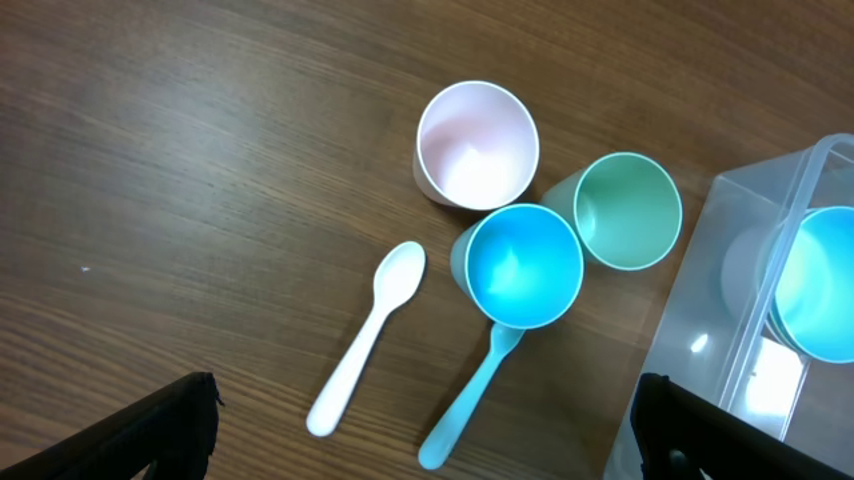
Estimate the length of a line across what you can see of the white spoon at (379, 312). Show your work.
Real span ~ 15.8 cm
Endpoints: (318, 435), (414, 243)
Span in pixels = sqrt((414 - 318)**2 + (435 - 243)**2) = 215 px
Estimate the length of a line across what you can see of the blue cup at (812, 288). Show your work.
Real span ~ 11.1 cm
Endpoints: (812, 212), (812, 355)
Span in pixels = 355 - 212 = 143 px
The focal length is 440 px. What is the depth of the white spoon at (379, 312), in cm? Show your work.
Distance = focal length * real span / span in pixels = 440 * 15.8 / 215 = 32.3 cm
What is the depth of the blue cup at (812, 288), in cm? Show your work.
Distance = focal length * real span / span in pixels = 440 * 11.1 / 143 = 34.2 cm
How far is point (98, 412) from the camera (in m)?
0.297
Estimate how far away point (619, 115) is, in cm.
37.0
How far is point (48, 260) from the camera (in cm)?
29.3
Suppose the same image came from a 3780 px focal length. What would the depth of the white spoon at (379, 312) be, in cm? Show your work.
Distance = focal length * real span / span in pixels = 3780 * 15.8 / 215 = 277.8 cm
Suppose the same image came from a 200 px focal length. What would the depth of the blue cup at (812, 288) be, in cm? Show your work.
Distance = focal length * real span / span in pixels = 200 * 11.1 / 143 = 15.5 cm
